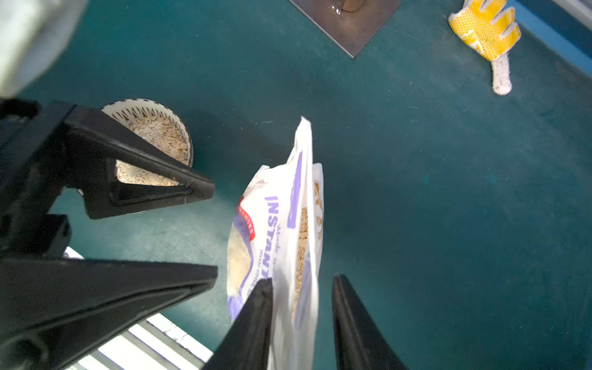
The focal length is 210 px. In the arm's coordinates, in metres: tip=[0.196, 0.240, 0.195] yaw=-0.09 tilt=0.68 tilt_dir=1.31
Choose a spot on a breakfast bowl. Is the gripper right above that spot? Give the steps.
Breakfast bowl: at (150, 127)
Spot straight below the gripper: (296, 295)
Error right in the picture ≈ -0.147 m
Error up in the picture ≈ 0.127 m
Picture right, in the arm's axes = (cos(yaw), sin(yaw)) = (cos(-0.09), sin(-0.09)) = (0.996, -0.090)
Picture up, in the arm's axes = (-sin(yaw), cos(yaw)) = (0.090, 0.996)
Move = error right · picture right + error up · picture up = -0.147 · (0.996, -0.090) + 0.127 · (0.090, 0.996) = (-0.135, 0.140) m
New position = tip + move = (0.196, 0.240) + (-0.135, 0.140) = (0.061, 0.380) m
Distance to move = √((-0.135)² + 0.140²) = 0.194 m
Lined up (within 0.02 m)? 0.194 ≥ 0.02, so no
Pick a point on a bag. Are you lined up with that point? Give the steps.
Bag: at (288, 207)
Spot straight below the gripper: (296, 295)
Error right in the picture ≈ -0.004 m
Error up in the picture ≈ 0.038 m
Picture right, in the arm's axes = (cos(yaw), sin(yaw)) = (cos(-0.09), sin(-0.09)) = (0.996, -0.090)
Picture up, in the arm's axes = (-sin(yaw), cos(yaw)) = (0.090, 0.996)
Move = error right · picture right + error up · picture up = -0.004 · (0.996, -0.090) + 0.038 · (0.090, 0.996) = (-0.001, 0.038) m
New position = tip + move = (0.196, 0.240) + (-0.001, 0.038) = (0.195, 0.278) m
Distance to move = √((-0.001)² + 0.038²) = 0.038 m
Lined up (within 0.02 m)? 0.038 ≥ 0.02, so no
